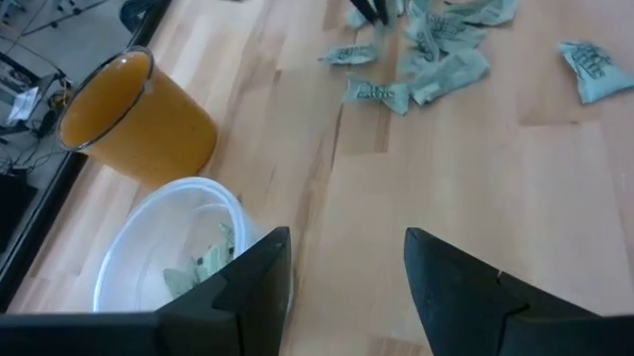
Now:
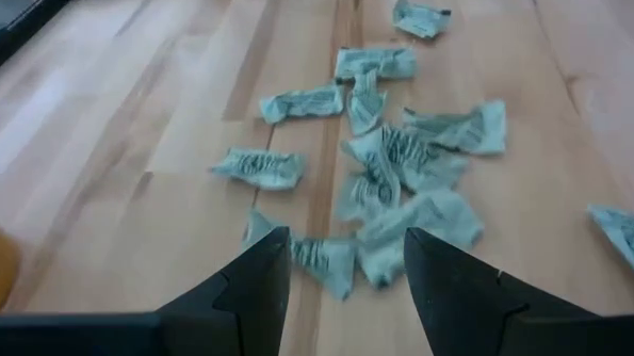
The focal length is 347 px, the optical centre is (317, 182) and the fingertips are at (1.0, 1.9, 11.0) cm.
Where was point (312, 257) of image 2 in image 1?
[385, 93]
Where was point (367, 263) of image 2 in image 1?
[416, 94]
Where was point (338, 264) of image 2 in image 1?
[400, 96]
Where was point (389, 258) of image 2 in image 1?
[429, 90]
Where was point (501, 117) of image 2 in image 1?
out of view
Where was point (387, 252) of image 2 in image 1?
[428, 86]
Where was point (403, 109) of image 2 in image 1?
[443, 2]
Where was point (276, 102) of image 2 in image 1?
[357, 13]
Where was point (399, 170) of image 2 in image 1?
[438, 41]
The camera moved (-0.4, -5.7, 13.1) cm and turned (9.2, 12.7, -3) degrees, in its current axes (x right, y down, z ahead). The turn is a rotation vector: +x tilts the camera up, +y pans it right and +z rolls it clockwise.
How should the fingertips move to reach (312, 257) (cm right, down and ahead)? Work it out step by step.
In image 1: (385, 93)
Lens distortion: small
Corrected for the turn = (385, 93) rotated by (-9.2, -12.7, 3) degrees = (309, 153)
Disparity in y = 153 − 257 = -104 px
Pixels from centre = 153 − 182 = -29 px
Depth = (focal length × move down − pixels from centre × move ahead) ÷ disparity = (347 × (-5.7) − (-29) × 13.1) ÷ (-104) = (-1977.9 − (-379.9)) ÷ (-104) = -1598 ÷ (-104) = 15.4 cm
Right of the camera = (x − centre x) × depth ÷ focal length = (312 − 317) × 15.4 ÷ 347 = -0.2 cm
Down from the camera = (y − centre y) × depth ÷ focal length = (257 − 182) × 15.4 ÷ 347 = 3.3 cm
Offset = (right, down, depth) − fingertips = (-0.2, 3.3, 15.4) − (1.0, 1.9, 11.0) = (-1.2, 1.4, 4.4) cm
If I closed now, would that point be between the fingertips? no
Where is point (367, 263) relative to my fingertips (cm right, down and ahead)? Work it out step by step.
In image 1: (416, 94)
Lens distortion: small
Corrected for the turn = (416, 94) rotated by (-9.2, -12.7, 3) degrees = (338, 157)
Disparity in y = 157 − 263 = -106 px
Pixels from centre = 157 − 182 = -25 px
Depth = (focal length × move down − pixels from centre × move ahead) ÷ disparity = (347 × (-5.7) − (-25) × 13.1) ÷ (-106) = (-1977.9 − (-327.5)) ÷ (-106) = -1650.4 ÷ (-106) = 15.6 cm
Right of the camera = (x − centre x) × depth ÷ focal length = (367 − 317) × 15.6 ÷ 347 = 2.2 cm
Down from the camera = (y − centre y) × depth ÷ focal length = (263 − 182) × 15.6 ÷ 347 = 3.6 cm
Offset = (right, down, depth) − fingertips = (2.2, 3.6, 15.6) − (1.0, 1.9, 11.0) = (1.2, 1.7, 4.6) cm
If I closed now, would that point be between the fingertips? no
